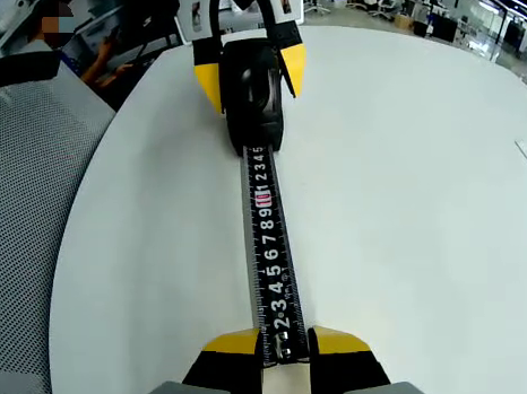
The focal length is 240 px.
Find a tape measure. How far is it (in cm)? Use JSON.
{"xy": [274, 287], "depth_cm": 12.5}
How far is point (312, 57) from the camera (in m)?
0.31
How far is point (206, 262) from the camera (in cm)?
15.0
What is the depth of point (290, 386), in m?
0.11
